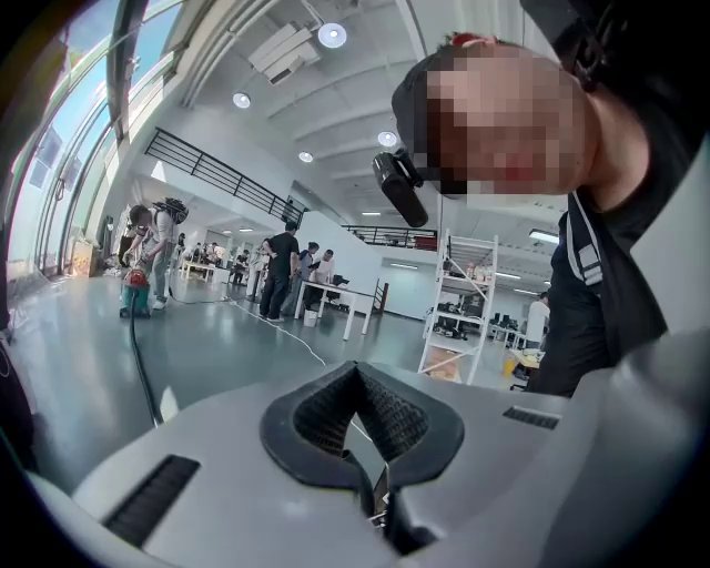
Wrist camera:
How much more depth does the surface at (304, 150) have than the surface at (494, 372), in metres? Use a full sentence.
Answer: Depth-wise, the surface at (304, 150) exceeds the surface at (494, 372) by 3.52m.
how far away is the surface at (474, 280) from the camera in this shot
Measure in metres. Use a full sentence.
Answer: The z-distance from the camera to the surface at (474, 280) is 1.71m.
How far into the scene is the surface at (487, 217), counting from the camera, in metres? Use a full sentence.
Answer: Measured from the camera, the surface at (487, 217) is 2.55m away.
Report the point-to-point distance between the surface at (474, 280) and the surface at (273, 154). Measure in metres. Use a full sentence.
Answer: The surface at (474, 280) and the surface at (273, 154) are 7.38m apart.
